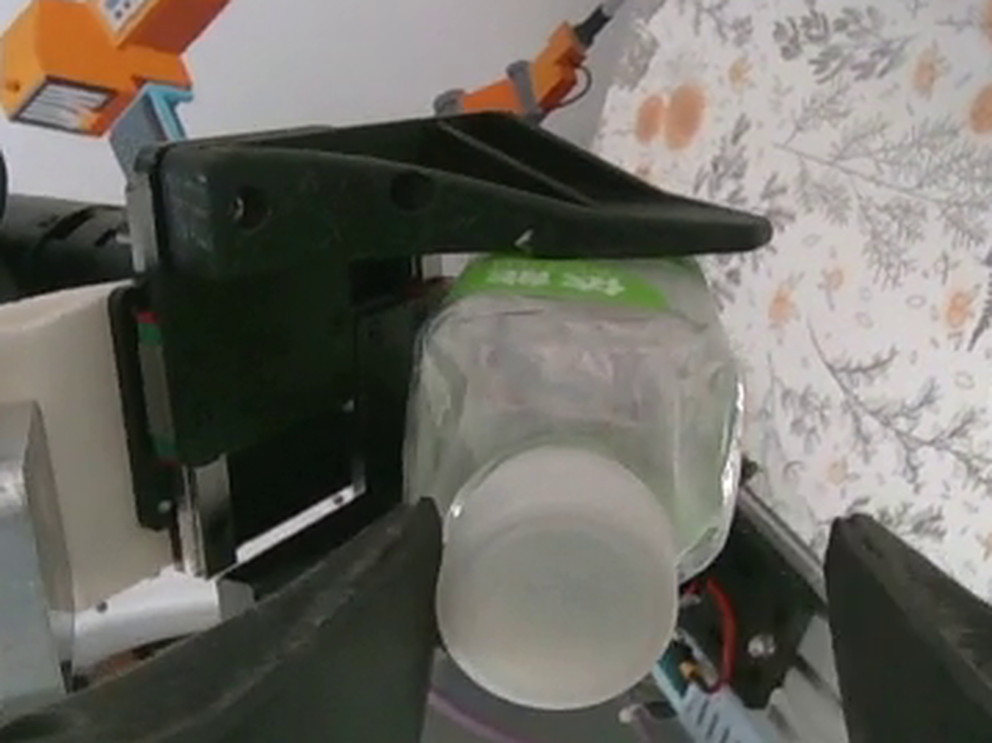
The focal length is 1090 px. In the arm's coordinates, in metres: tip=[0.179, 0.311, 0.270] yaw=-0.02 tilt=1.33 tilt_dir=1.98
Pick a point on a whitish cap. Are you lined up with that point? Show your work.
Whitish cap: at (559, 575)
Where the gripper would land if lowered straight down: (633, 530)
Error right in the picture ≈ 0.004 m
Error up in the picture ≈ -0.007 m
Picture right, in the arm's axes = (cos(yaw), sin(yaw)) = (cos(-0.02), sin(-0.02)) = (1.000, -0.020)
Picture up, in the arm's axes = (-sin(yaw), cos(yaw)) = (0.020, 1.000)
Move = error right × picture right + error up × picture up = 0.004 × (1.000, -0.020) + (-0.007) × (0.020, 1.000) = (0.004, -0.007) m
New position = tip + move = (0.179, 0.311) + (0.004, -0.007) = (0.183, 0.304) m
Distance to move = √(0.004² + (-0.007)²) = 0.008 m
Lined up (within 0.02 m)? 0.008 < 0.02, so yes
